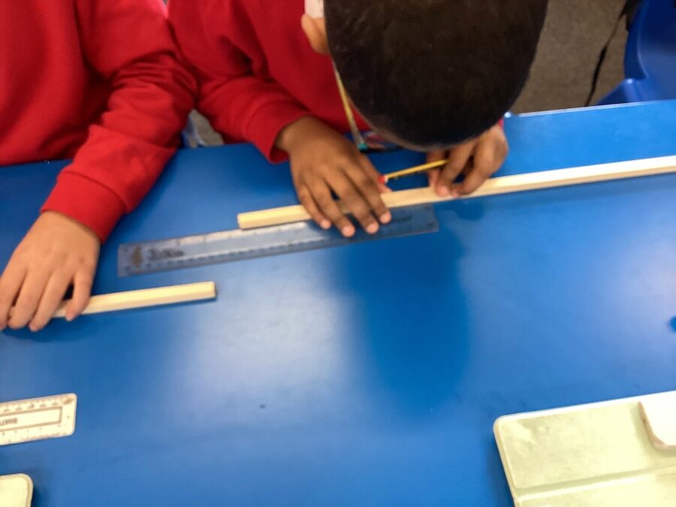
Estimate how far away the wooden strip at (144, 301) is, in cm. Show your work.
Edges: (58, 309), (216, 290)
Physical span ≈ 15.2 cm
Apparent span = √((216 - 58)² + (309 - 290)²) = 159 px
Focal length ≈ 550 px
Depth = focal length · physical span / apparent span = 550 · 15.2 / 159 = 52.6 cm
